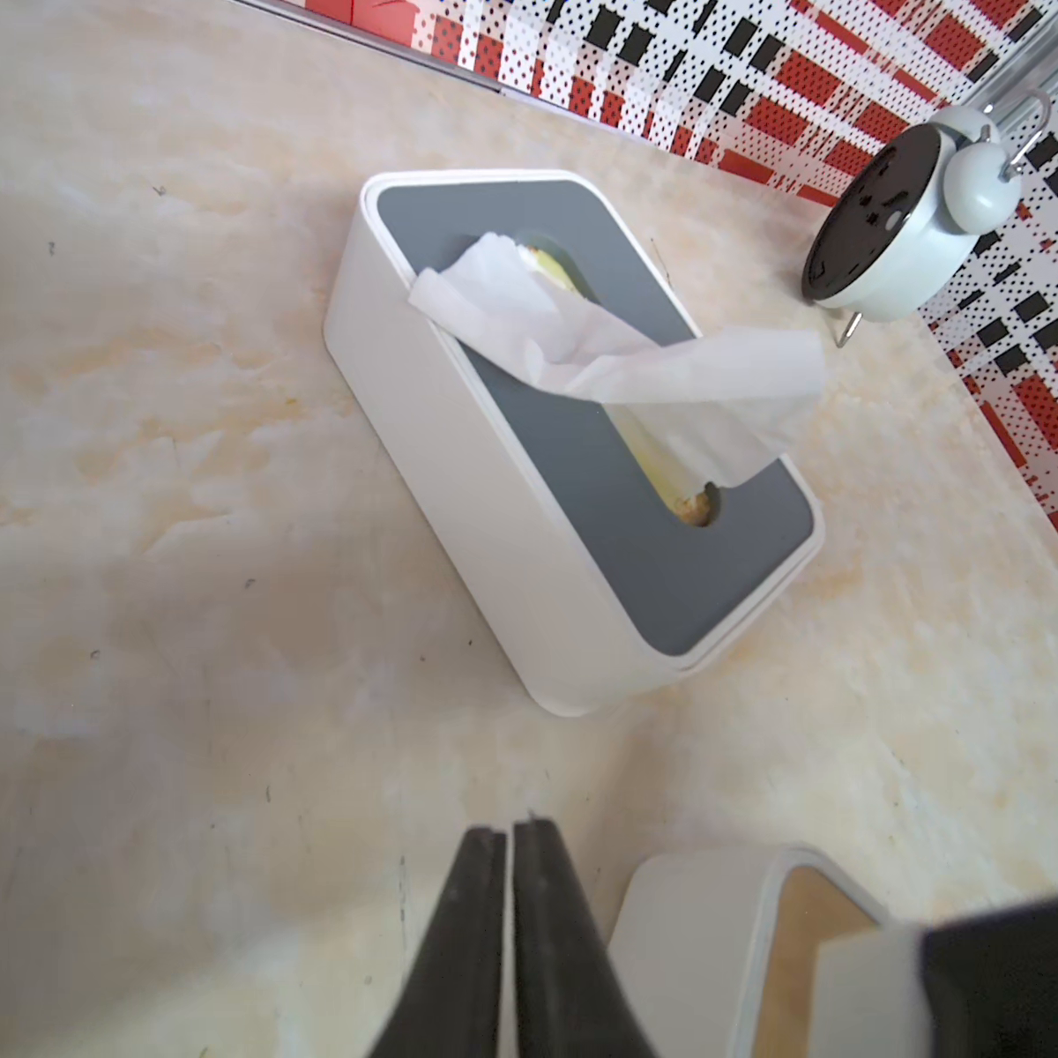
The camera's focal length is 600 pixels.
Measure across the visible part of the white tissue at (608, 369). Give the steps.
Actual span ≈ 11.3 cm
Edge pixels: (421, 311), (798, 428)
Apparent span = √((798 − 421)² + (428 − 311)²) = 395 px
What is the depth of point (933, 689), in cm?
32.6
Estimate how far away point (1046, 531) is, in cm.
49.4
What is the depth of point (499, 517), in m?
0.18
